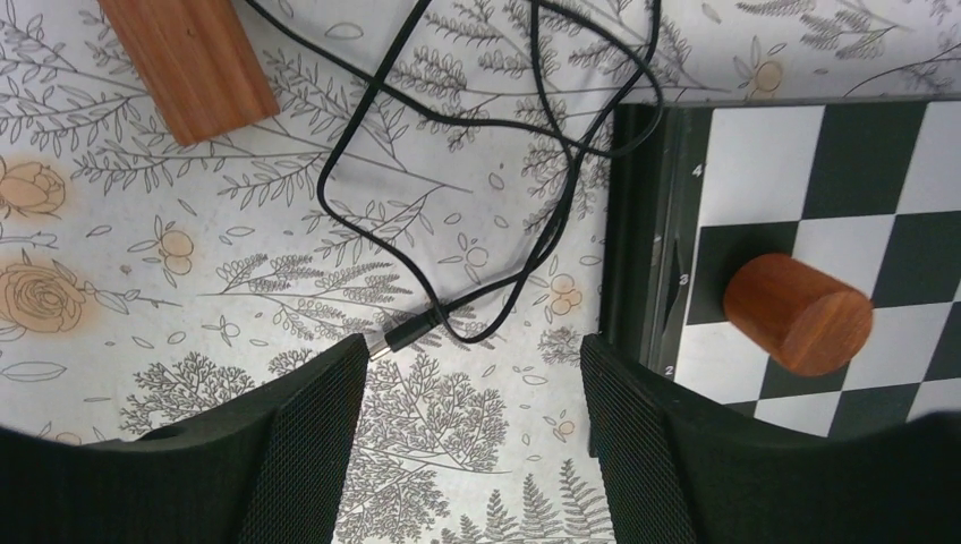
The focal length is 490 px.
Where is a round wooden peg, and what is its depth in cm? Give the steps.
Pixel: (797, 315)
Edges: (773, 359), (818, 270)
Size in the image = √((818 − 773)² + (359 − 270)²) = 100 px
Actual size ≈ 2.9 cm
Distance from the camera = focal length × actual size / size in the image = 490 × 2.9 / 100 = 14.2 cm
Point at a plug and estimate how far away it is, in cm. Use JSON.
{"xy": [402, 337], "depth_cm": 18.7}
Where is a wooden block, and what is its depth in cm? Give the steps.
Pixel: (186, 56)
Edges: (142, 78), (243, 30)
Size in the image = √((243 − 142)² + (78 − 30)²) = 112 px
Actual size ≈ 3.2 cm
Distance from the camera = focal length × actual size / size in the image = 490 × 3.2 / 112 = 14.0 cm
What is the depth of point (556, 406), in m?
0.218
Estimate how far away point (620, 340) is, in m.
0.185
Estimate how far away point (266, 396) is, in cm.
9.4
